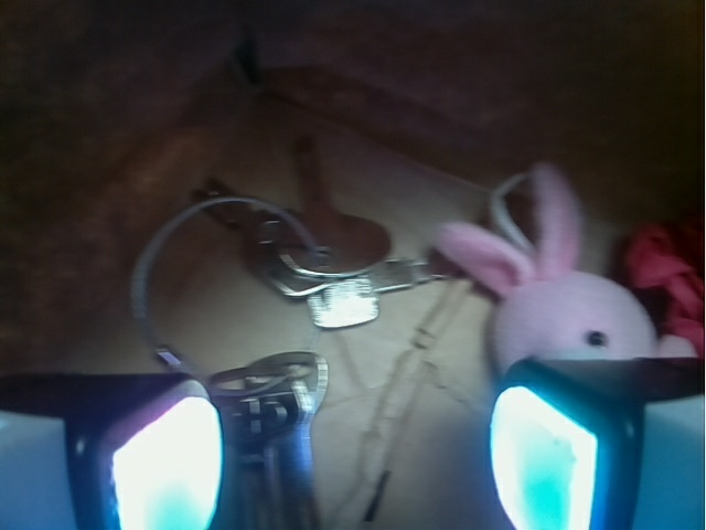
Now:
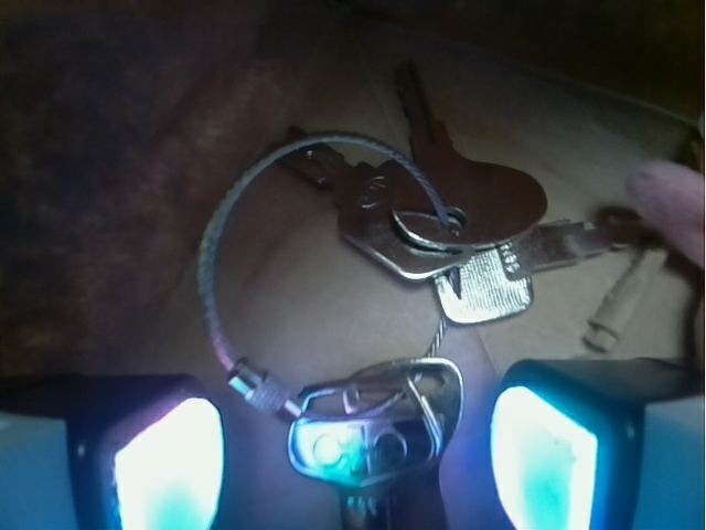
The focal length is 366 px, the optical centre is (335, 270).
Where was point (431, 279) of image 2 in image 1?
[306, 297]
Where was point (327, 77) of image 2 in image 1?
[241, 141]
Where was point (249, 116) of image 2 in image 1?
[178, 168]
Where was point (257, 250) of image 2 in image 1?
[179, 271]
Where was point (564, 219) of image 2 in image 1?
[403, 256]
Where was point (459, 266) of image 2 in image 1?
[327, 288]
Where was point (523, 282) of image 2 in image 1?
[373, 300]
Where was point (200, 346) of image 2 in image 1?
[129, 345]
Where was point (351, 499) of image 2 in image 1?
[243, 452]
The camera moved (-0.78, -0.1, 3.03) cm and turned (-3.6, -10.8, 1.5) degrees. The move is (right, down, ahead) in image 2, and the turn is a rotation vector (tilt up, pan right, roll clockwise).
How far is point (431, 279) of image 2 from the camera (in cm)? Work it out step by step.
Same point in image 1: (306, 297)
Lens distortion: small
Without the rotation = (306, 297) rotated by (3.6, 10.8, -1.5) degrees = (376, 274)
Parallax in x = 376 - 431 = -55 px
Pixels from centre = 376 - 335 = 41 px
Depth = (focal length × move right - pixels from centre × move ahead) / parallax = (366 × (-0.78) - 41 × 3.03) / (-55) = (-285.48 - 124.23) / (-55) = -409.71 / (-55) = 7.4 cm
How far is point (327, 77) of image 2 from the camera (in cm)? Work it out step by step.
Same point in image 1: (241, 141)
Lens distortion: small
Without the rotation = (241, 141) rotated by (3.6, 10.8, -1.5) degrees = (307, 121)
Parallax in y = 121 - 77 = 44 px
Pixels from centre = 121 - 270 = -149 px
Depth = (focal length × move down - pixels from centre × move ahead) / parallax = (366 × (-0.1) - (-149) × 3.03) / 44 = (-36.6 - (-451.47)) / 44 = 414.87 / 44 = 9.4 cm
